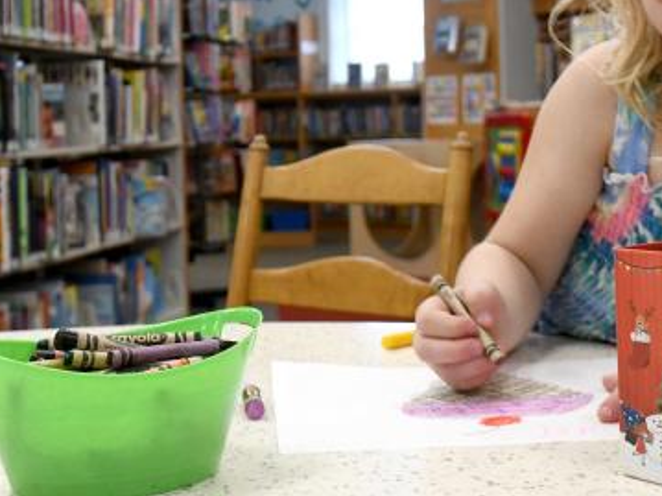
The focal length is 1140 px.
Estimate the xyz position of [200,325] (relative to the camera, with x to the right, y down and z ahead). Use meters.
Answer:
(-0.10, 0.06, 0.86)

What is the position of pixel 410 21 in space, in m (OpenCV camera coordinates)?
(0.69, -1.96, 9.67)

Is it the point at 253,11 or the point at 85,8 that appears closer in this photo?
the point at 85,8

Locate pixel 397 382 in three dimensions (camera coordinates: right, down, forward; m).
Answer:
(0.06, 0.12, 1.04)

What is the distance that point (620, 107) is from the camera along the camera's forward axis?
123 cm

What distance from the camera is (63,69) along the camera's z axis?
4420mm

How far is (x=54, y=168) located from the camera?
418 cm

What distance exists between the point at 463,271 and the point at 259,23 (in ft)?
31.2

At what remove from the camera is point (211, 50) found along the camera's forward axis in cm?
654

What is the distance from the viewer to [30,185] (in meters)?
3.95

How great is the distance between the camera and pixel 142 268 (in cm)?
492

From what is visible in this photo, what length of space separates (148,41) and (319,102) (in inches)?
200

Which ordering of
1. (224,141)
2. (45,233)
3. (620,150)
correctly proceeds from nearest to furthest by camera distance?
(620,150) < (45,233) < (224,141)

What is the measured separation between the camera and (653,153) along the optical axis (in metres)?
1.20

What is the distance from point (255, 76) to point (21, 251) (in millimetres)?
6592

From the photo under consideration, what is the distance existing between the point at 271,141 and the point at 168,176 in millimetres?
4820

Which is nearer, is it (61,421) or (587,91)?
(61,421)

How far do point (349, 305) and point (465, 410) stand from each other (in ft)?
2.36

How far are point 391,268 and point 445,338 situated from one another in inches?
26.8

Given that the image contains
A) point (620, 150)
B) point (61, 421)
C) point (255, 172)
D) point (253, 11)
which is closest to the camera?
point (61, 421)

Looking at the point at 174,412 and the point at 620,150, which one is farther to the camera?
the point at 620,150

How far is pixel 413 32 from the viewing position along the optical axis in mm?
9671

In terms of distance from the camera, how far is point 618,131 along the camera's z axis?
1.24m
